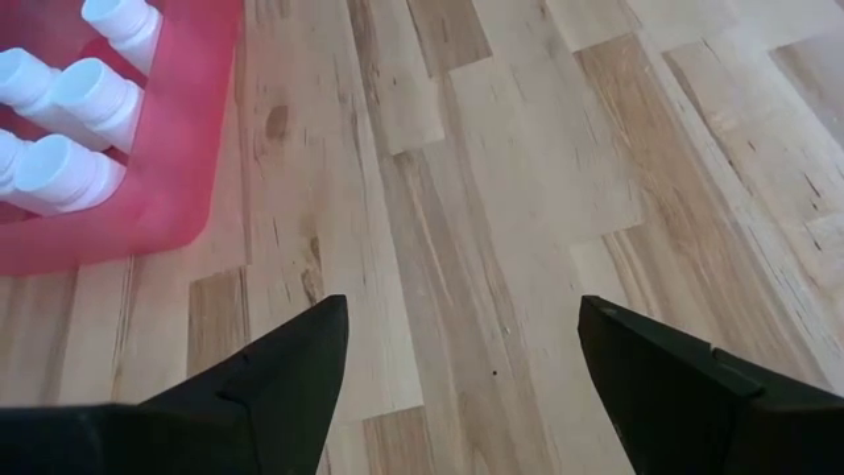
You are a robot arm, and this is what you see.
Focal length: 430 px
Would the gripper still be short of the white cap seen at (28, 74) after advancing 30 cm in the direction it points? Format: JSON
Answer:
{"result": false}
whats the distance to the red basket seen at (150, 219) from the gripper fingers
Answer in centimetres. Format: JSON
Answer:
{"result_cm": 21.9}
Give the horizontal offset in the image from the fingertips to the white cap seen at (28, 74). Answer in centimetres. Format: JSON Use signs: + is right.
Answer:
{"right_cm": -26.6}
How much higher or lower than the tool line is the white cap seen at (28, 74), as seen by the wrist camera in centimetres? Format: JSON Use signs: + is down.
Answer:
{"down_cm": -5.9}
